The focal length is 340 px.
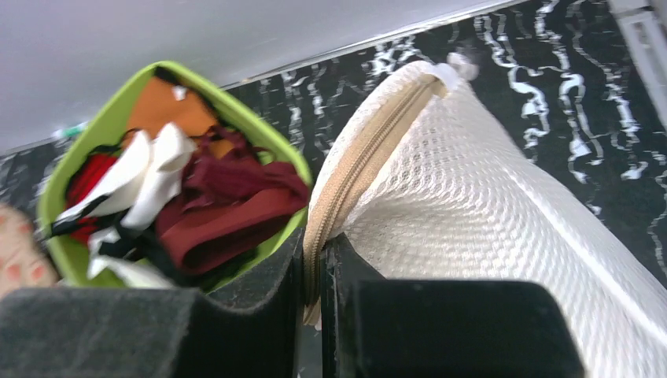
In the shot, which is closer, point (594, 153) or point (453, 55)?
point (594, 153)

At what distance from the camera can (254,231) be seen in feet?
1.232

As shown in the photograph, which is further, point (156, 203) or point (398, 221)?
point (156, 203)

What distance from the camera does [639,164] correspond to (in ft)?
1.028

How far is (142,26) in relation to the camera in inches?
17.32

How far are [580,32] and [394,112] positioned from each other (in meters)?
0.374

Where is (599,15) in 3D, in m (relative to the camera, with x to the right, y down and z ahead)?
(0.289, -0.192, 0.367)

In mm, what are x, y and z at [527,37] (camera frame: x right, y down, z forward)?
(221, -177, 386)

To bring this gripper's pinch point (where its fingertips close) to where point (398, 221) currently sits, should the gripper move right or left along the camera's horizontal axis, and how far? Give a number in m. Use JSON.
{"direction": "right", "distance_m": 0.037}

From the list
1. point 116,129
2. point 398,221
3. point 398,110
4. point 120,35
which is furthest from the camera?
point 116,129

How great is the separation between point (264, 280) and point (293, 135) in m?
0.382

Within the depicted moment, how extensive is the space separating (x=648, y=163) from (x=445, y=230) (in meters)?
0.289

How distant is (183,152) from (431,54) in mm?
314

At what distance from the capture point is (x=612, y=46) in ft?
1.156

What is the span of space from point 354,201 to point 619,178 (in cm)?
32.5

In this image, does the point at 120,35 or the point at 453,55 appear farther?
the point at 120,35

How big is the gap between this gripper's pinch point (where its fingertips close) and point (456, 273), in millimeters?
69

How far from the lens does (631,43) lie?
1.139 feet

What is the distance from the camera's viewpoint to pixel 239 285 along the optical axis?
3.15 inches

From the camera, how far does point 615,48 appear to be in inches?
13.83

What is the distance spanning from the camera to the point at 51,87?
21.14 inches

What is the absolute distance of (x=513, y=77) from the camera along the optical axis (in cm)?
37.7

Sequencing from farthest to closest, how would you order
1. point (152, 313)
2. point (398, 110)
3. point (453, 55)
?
point (453, 55) > point (398, 110) > point (152, 313)

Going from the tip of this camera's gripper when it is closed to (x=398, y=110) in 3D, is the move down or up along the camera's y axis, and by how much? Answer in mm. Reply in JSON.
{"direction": "up", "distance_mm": 48}

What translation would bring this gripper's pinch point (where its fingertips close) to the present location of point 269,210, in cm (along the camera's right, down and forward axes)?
(-5.0, -0.1, 16.2)

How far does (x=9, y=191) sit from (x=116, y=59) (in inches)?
14.10

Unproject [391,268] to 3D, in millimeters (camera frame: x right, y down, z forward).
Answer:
(25, 34, 150)
